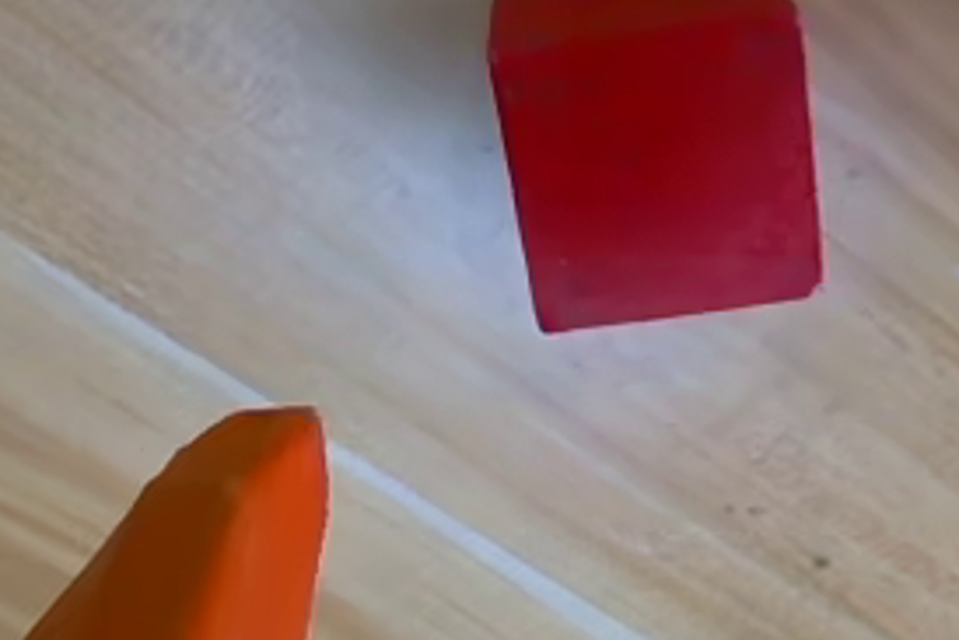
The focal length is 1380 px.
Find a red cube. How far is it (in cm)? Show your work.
Position in the image: (652, 99)
Edge pixels: (510, 161), (805, 122)
Span in pixels = √((805 - 510)² + (161 - 122)²) = 298 px
Actual span ≈ 3.8 cm
Distance from the camera = focal length · actual span / span in pixels = 1380 · 3.8 / 298 = 17.6 cm
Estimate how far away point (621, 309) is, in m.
0.19
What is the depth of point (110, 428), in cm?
23.7
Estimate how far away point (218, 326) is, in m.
0.23
